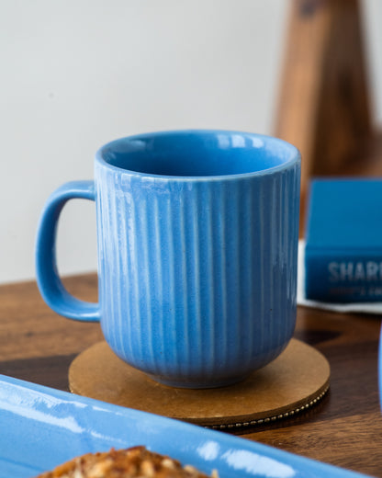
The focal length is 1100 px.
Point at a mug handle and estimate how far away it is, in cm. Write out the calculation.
Pixel: (49, 255)
Edge pixels: (60, 187), (63, 315)
Apparent span = sqrt((63 - 60)^2 + (315 - 187)^2) = 128 px
Physical span ≈ 5.6 cm
Depth = focal length * physical span / apparent span = 1100 * 5.6 / 128 = 48.1 cm
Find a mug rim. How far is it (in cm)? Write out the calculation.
Pixel: (194, 178)
Edge pixels: (95, 156), (300, 154)
Apparent span = sqrt((300 - 95)^2 + (156 - 154)^2) = 205 px
Physical span ≈ 8.4 cm
Depth = focal length * physical span / apparent span = 1100 * 8.4 / 205 = 45.1 cm
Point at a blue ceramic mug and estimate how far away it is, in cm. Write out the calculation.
Pixel: (188, 252)
Edge pixels: (183, 386), (192, 130)
Apparent span = sqrt((192 - 183)^2 + (386 - 130)^2) = 256 px
Physical span ≈ 10.2 cm
Depth = focal length * physical span / apparent span = 1100 * 10.2 / 256 = 43.8 cm
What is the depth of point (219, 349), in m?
0.439
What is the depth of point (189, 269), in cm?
43.0
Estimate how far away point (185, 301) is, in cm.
43.4
